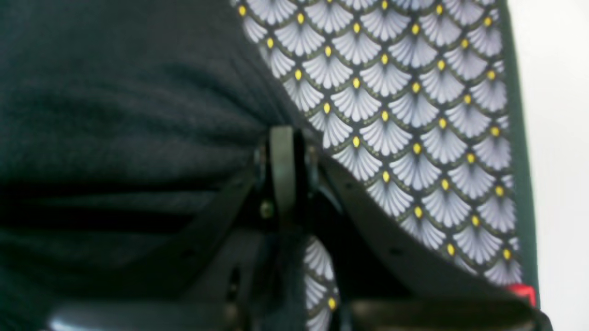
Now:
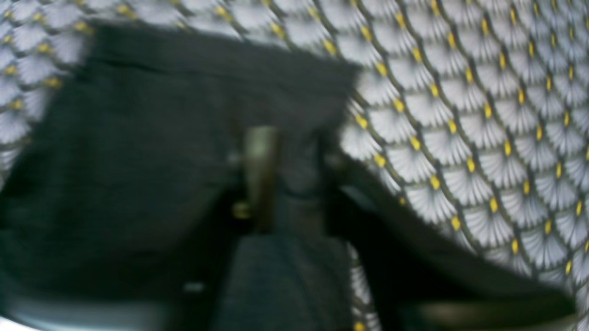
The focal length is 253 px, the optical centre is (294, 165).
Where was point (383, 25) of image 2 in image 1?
out of view
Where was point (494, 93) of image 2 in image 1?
out of view
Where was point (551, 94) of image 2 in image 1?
out of view
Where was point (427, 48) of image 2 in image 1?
out of view
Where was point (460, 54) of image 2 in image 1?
out of view
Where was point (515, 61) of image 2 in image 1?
out of view
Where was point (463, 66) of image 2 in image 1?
out of view
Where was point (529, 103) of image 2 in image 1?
out of view
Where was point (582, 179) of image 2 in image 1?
out of view
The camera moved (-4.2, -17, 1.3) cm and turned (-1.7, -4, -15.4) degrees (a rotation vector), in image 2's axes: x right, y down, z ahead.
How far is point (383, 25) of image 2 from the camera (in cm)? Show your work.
In image 1: out of view, so can't triangulate
Depth ≈ 16.6 cm
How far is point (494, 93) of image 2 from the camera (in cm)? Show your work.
In image 1: out of view, so can't triangulate
Depth ≈ 16.5 cm
